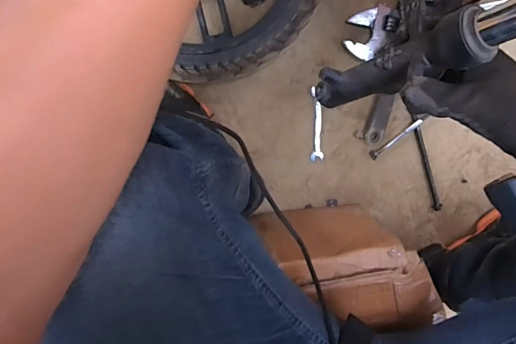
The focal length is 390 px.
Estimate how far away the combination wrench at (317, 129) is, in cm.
68.4
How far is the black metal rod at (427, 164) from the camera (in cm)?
70.4
